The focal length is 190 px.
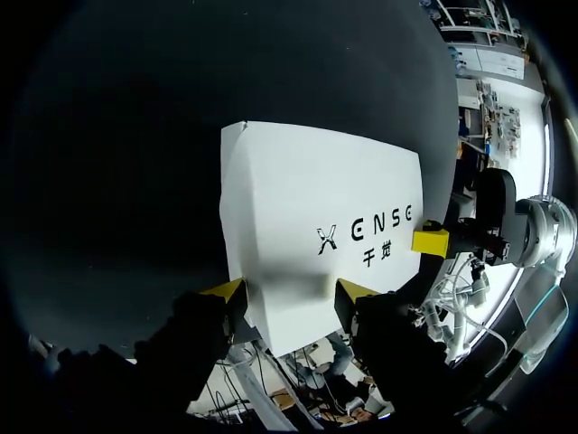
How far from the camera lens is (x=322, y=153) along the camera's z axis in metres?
0.107

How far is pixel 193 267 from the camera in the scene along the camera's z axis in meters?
0.128

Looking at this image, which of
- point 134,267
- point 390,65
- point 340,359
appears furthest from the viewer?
point 340,359

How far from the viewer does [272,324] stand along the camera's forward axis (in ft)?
0.327

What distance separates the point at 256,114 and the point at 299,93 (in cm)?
3.9

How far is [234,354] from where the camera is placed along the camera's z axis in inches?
30.39

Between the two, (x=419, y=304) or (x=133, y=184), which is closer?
(x=133, y=184)

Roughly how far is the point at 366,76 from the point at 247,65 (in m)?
0.127

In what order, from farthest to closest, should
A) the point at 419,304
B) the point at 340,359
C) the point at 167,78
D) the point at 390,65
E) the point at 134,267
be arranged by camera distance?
the point at 340,359, the point at 419,304, the point at 390,65, the point at 134,267, the point at 167,78

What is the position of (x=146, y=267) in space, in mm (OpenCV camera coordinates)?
(-106, 40, 107)

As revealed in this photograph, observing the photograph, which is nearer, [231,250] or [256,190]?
[256,190]

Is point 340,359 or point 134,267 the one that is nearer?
point 134,267

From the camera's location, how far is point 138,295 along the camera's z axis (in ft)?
0.350

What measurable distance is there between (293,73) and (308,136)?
6.6cm

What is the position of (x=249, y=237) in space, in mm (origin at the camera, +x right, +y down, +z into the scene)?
(-21, 13, 95)

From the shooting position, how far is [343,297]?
90mm

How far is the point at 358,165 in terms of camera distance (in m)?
0.123

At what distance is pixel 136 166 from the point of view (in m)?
0.087

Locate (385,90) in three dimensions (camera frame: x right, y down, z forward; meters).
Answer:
(0.111, -0.143, 0.171)

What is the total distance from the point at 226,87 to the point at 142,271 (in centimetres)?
14.4

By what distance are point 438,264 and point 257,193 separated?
1253 mm

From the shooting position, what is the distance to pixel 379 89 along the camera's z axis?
166mm
